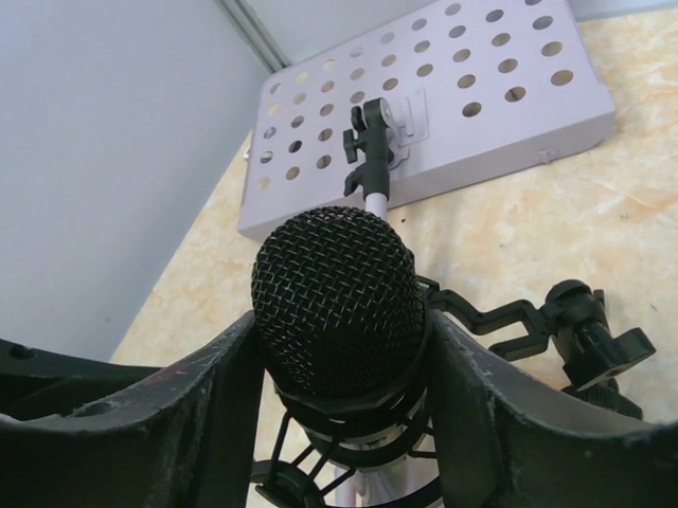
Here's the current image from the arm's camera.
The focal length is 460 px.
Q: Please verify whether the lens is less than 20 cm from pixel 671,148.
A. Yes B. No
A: B
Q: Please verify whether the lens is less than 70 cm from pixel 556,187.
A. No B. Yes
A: B
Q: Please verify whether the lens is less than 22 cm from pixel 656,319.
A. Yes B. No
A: B
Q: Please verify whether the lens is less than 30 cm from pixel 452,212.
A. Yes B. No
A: B
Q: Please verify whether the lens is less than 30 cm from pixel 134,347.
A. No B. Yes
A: A
